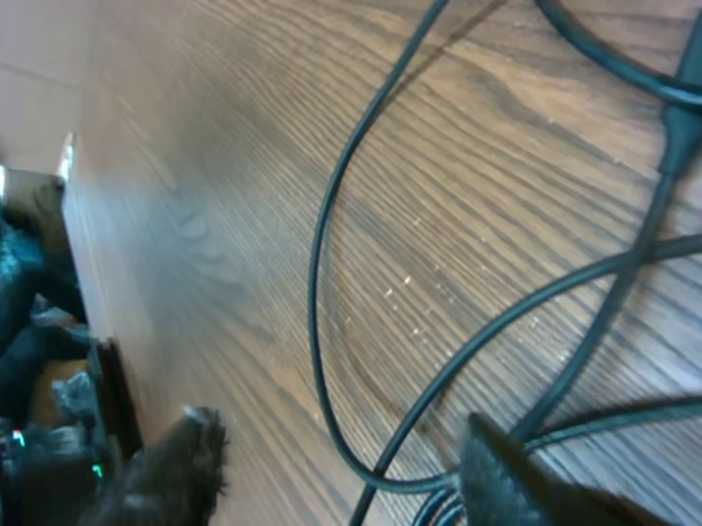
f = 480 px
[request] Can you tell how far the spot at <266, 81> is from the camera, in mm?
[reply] 280mm.
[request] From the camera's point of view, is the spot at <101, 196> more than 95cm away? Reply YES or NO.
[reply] NO
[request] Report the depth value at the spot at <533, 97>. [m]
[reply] Depth: 0.149m.
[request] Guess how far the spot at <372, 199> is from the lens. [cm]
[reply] It's roughly 20.3cm from the lens.
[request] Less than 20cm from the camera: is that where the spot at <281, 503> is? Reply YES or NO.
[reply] NO
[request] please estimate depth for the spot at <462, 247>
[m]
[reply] It's 0.166m away.
